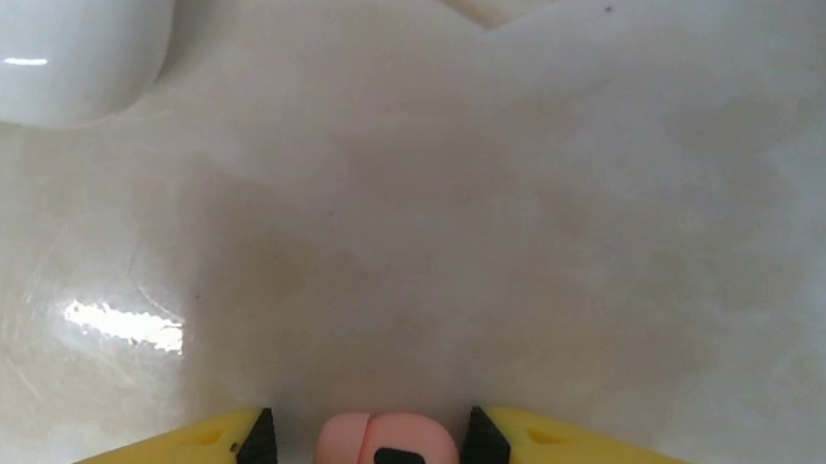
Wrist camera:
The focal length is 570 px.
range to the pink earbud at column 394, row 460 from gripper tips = 0.010 m
